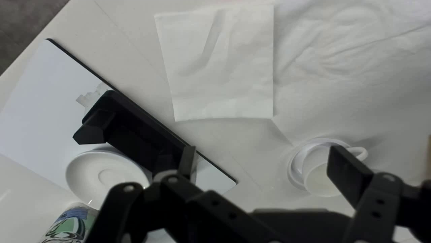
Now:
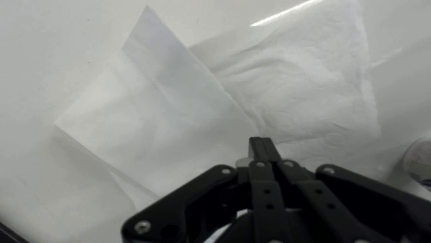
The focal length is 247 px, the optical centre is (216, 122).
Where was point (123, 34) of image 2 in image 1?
out of view
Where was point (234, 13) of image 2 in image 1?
out of view
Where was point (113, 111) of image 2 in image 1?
[240, 28]
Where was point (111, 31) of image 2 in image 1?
out of view
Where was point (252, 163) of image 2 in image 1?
on the gripper
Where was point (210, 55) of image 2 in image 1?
out of view
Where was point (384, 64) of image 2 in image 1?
out of view
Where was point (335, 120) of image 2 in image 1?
out of view
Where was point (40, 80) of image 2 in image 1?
[183, 12]
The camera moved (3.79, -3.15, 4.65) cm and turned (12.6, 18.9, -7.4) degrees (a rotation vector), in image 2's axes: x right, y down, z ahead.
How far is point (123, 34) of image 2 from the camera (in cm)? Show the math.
Match in image 1: out of view, so can't triangulate
Estimated depth ≈ 20.3 cm
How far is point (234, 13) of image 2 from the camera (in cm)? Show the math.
Match in image 1: out of view, so can't triangulate
Estimated depth ≈ 21.4 cm
